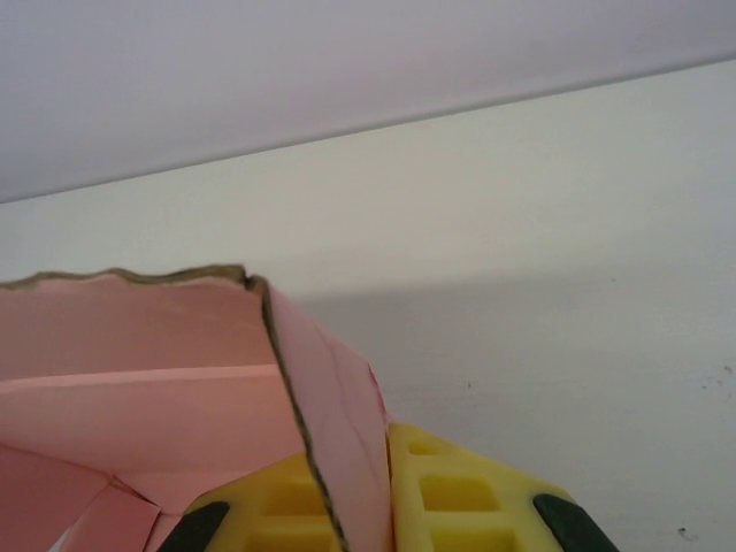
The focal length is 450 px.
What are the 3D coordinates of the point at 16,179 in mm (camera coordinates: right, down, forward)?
(-423, -115, 531)

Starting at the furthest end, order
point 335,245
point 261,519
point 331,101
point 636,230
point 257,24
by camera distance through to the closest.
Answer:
point 331,101 > point 257,24 > point 335,245 > point 636,230 > point 261,519

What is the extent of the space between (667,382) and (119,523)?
0.804 feet

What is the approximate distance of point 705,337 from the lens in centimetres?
20.2

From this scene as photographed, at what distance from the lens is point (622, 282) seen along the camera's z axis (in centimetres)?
23.4

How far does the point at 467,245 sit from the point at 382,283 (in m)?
0.058

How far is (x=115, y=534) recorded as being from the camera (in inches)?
7.44

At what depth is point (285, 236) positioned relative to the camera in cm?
33.7

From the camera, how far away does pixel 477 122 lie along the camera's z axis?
376mm

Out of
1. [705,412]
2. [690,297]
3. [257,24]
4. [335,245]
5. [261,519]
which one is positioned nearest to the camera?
[261,519]

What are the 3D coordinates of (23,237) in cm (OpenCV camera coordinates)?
(-35.6, -4.0, 45.6)

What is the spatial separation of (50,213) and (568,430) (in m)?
0.534

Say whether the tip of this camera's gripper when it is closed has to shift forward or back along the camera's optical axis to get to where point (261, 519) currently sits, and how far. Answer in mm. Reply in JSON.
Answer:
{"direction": "back", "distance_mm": 33}

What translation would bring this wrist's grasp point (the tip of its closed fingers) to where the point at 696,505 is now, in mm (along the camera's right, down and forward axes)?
(117, 48, 68)

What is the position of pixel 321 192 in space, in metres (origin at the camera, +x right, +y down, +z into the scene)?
(-0.040, -0.068, 0.365)

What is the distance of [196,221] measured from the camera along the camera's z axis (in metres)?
0.387

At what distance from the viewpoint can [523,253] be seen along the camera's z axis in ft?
0.868

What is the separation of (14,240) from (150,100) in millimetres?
204

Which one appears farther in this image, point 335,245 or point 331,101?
point 331,101

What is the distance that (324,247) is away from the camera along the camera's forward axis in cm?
31.7

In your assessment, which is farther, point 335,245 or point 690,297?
point 335,245

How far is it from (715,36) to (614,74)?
66 millimetres

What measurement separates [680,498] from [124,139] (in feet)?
1.739

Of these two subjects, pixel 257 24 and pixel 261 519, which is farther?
pixel 257 24

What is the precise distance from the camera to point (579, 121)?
33.9 cm

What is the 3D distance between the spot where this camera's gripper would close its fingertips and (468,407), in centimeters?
12.7

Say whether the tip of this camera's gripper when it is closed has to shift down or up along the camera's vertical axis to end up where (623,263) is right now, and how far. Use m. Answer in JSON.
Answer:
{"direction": "up", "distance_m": 0.042}
